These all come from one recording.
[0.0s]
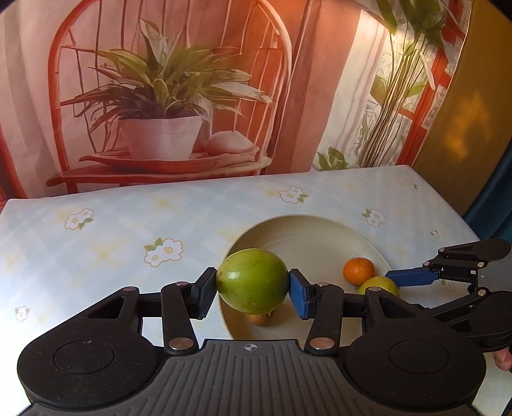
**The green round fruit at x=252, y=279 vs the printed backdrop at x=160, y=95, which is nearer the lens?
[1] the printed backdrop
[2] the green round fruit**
2

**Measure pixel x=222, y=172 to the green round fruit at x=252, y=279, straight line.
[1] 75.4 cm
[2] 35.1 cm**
2

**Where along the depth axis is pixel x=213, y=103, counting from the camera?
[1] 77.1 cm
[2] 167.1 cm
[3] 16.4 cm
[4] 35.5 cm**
4

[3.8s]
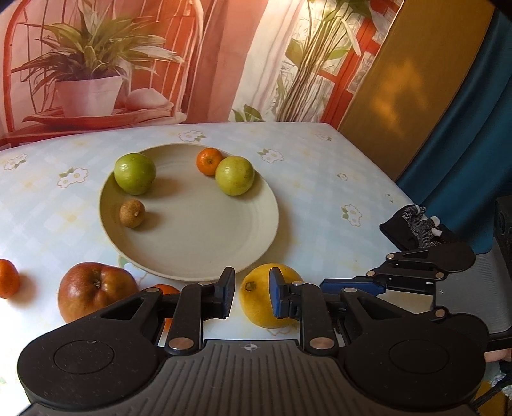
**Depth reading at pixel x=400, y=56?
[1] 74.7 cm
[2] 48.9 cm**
2

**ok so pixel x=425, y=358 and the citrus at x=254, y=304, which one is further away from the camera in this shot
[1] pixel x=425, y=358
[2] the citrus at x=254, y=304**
2

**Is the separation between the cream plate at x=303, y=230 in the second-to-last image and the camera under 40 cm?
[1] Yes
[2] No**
1

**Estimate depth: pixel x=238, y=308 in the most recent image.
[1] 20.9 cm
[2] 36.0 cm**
1

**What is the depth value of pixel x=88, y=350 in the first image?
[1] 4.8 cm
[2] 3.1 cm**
1

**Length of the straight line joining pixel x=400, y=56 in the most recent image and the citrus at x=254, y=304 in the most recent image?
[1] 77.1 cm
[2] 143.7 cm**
1

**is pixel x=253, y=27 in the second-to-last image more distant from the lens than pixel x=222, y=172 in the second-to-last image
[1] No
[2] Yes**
1

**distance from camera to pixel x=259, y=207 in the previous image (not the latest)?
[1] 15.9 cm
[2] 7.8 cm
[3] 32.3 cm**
3

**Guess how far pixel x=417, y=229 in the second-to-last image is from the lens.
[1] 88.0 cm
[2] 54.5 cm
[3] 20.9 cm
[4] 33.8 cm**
4

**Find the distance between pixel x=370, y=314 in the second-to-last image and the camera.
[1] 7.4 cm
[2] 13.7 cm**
1

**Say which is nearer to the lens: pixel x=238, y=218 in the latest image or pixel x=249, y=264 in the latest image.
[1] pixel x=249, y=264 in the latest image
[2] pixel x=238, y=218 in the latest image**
1

